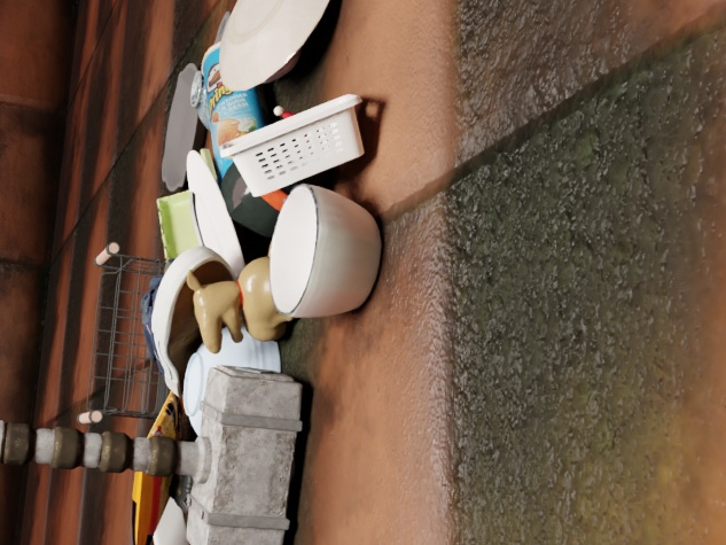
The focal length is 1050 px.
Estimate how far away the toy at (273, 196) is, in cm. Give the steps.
Endpoints: (277, 106), (263, 236)
True size ≈ 12.6 cm
Size in the image = sqrt((277 - 263)^2 + (236 - 106)^2) = 131 px
Depth = focal length * true size / size in the image = 1050 * 12.6 / 131 = 101.0 cm
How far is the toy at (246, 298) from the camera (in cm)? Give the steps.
Endpoints: (201, 340), (292, 319)
True size ≈ 9.3 cm
Size in the image = sqrt((292 - 201)^2 + (340 - 319)^2) = 93 px
Depth = focal length * true size / size in the image = 1050 * 9.3 / 93 = 105.0 cm
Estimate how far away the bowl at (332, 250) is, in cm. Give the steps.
Endpoints: (311, 185), (311, 318)
True size ≈ 11.4 cm
Size in the image = 318 - 185 = 133 px
Depth = focal length * true size / size in the image = 1050 * 11.4 / 133 = 90.0 cm
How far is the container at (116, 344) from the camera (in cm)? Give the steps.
Endpoints: (116, 243), (96, 423)
True size ≈ 25.0 cm
Size in the image = sqrt((116 - 96)^2 + (423 - 243)^2) = 181 px
Depth = focal length * true size / size in the image = 1050 * 25.0 / 181 = 145.0 cm
